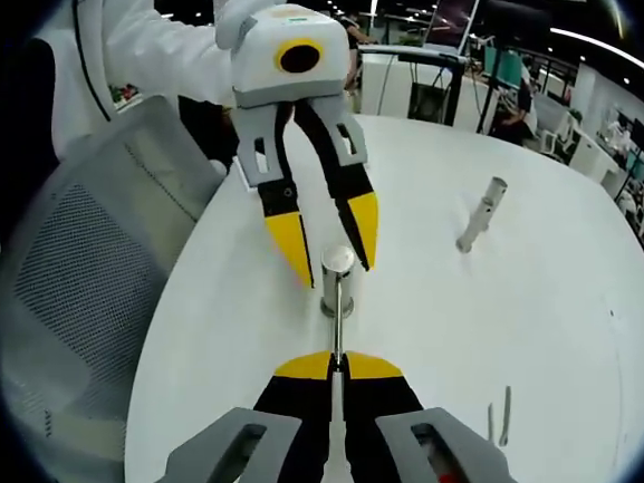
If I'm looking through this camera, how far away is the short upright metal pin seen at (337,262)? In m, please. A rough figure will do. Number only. 0.13
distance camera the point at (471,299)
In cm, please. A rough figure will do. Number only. 18
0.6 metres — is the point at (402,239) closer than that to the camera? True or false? true
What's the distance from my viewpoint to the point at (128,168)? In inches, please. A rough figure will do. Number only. 8
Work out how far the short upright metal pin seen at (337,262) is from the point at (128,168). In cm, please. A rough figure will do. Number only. 26
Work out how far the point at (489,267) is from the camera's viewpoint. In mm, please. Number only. 200
